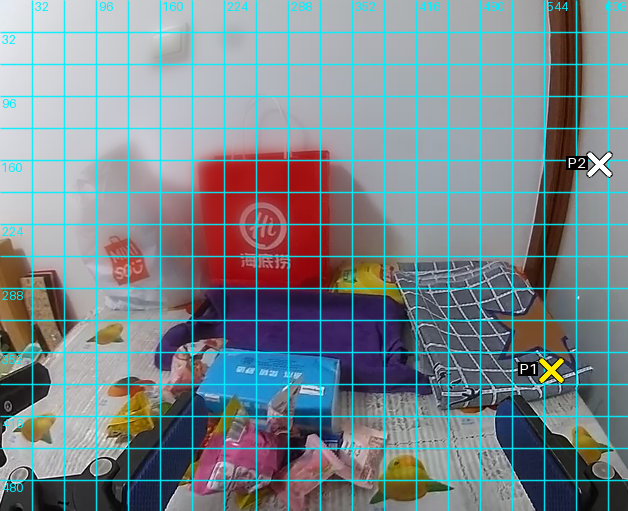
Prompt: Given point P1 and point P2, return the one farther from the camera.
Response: point P2

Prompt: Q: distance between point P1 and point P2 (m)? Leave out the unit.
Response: 0.396

